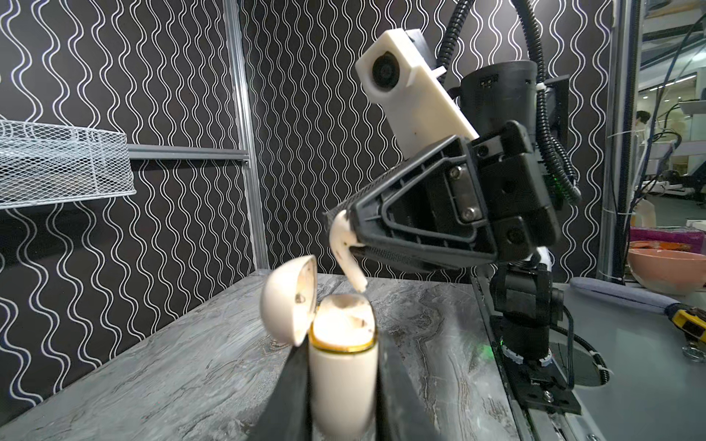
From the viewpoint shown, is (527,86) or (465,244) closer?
(465,244)

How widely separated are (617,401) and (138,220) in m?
0.924

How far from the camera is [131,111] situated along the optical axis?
588mm

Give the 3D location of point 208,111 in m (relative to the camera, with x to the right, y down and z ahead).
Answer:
(-0.437, -0.279, 0.780)

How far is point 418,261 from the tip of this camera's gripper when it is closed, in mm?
68

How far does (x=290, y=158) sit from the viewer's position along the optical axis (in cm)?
86.3

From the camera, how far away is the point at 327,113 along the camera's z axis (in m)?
0.782

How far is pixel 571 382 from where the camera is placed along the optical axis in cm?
33.7

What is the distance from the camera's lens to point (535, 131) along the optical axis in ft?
0.656

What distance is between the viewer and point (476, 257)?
0.407 feet

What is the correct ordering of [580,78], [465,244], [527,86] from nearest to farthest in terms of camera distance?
[465,244] → [527,86] → [580,78]

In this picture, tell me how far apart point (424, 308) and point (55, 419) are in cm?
65.8

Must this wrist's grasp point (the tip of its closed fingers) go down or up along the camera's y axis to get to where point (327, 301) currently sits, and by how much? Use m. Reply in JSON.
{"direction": "up", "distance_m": 0.020}

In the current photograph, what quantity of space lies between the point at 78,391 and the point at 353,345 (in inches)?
24.86

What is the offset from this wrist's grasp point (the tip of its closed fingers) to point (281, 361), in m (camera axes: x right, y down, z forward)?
(-0.118, 0.215, 0.357)

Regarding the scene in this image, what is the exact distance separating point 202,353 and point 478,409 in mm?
491

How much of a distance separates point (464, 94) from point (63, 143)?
55.4 cm

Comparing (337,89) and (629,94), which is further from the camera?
(337,89)

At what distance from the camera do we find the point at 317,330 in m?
0.074

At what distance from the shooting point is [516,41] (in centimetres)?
58.2

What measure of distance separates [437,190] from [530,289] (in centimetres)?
34.2

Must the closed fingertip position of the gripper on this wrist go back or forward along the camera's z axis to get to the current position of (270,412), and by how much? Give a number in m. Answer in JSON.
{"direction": "back", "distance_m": 0.031}

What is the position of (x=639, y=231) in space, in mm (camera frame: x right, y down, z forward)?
(784, 64, 661)

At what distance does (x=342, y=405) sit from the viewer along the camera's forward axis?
0.068 metres

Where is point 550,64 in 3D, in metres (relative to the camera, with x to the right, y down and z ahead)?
(0.475, -0.307, 0.574)

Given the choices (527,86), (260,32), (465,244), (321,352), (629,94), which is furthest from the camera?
(260,32)

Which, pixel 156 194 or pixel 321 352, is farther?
pixel 156 194
